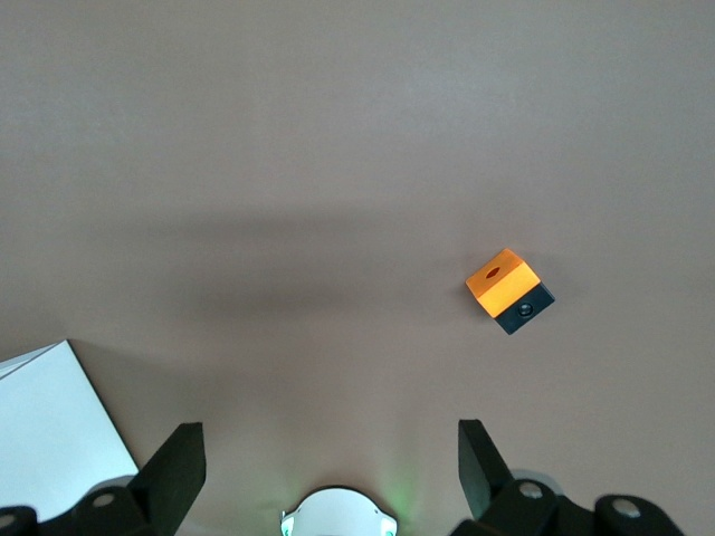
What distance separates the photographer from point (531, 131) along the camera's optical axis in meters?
0.532

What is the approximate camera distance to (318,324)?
0.617 metres

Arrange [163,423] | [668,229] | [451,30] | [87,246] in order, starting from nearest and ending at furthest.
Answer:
[451,30], [668,229], [87,246], [163,423]

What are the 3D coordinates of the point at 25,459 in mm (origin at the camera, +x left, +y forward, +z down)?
(402, 514, 228)

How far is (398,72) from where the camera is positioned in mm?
520

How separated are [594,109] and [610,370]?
0.360 m

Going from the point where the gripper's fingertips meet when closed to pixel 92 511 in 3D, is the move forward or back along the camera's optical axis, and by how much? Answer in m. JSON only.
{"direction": "back", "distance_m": 0.065}

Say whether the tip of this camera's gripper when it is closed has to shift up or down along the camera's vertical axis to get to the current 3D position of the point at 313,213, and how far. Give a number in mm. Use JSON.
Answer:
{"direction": "up", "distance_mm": 134}

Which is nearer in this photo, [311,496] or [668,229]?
[668,229]

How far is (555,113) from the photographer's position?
0.525 metres

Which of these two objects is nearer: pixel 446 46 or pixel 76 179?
pixel 446 46

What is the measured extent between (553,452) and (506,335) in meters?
0.216

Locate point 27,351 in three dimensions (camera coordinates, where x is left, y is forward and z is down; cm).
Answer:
(50.4, 64.7, 12.3)

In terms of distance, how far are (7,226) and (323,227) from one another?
0.441 metres

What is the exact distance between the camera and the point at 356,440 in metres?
0.669

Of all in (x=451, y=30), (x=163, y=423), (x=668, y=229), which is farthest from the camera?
(x=163, y=423)

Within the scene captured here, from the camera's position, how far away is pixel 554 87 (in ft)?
1.696

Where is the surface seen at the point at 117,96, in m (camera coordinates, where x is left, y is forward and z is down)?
(0.307, 0.542, -0.219)

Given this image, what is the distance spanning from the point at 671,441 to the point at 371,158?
2.013 feet

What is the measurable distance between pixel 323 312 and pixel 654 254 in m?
0.450

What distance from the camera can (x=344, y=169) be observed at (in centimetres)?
55.5

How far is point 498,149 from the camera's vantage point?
0.540 metres

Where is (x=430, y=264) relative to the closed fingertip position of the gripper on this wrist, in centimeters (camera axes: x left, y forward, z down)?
(-10.6, 42.1, -6.7)

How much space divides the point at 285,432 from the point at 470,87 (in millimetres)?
556

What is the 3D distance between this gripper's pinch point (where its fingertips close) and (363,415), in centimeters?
51.8

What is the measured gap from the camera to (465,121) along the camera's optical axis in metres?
0.532
